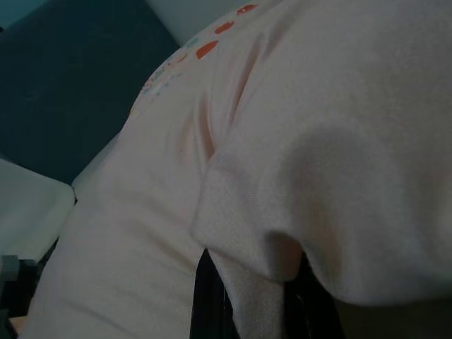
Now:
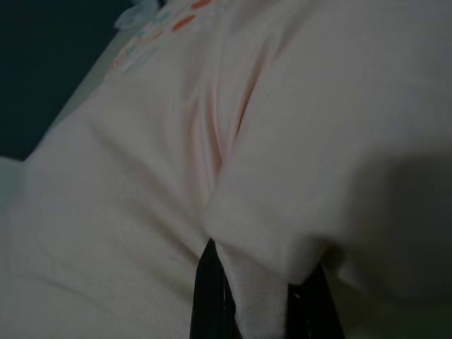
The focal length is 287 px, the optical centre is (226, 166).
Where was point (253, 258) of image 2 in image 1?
moved
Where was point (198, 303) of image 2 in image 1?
on the gripper
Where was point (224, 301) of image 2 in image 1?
on the gripper
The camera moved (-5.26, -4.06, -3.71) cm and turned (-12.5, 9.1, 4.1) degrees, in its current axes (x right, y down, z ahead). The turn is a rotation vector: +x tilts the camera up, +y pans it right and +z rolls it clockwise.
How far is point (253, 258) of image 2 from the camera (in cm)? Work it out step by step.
In image 1: it moved, so can't triangulate
Estimated depth ≈ 6.8 cm
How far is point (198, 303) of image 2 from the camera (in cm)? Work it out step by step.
In image 1: it moves with the camera, so can't triangulate
Estimated depth ≈ 6.7 cm
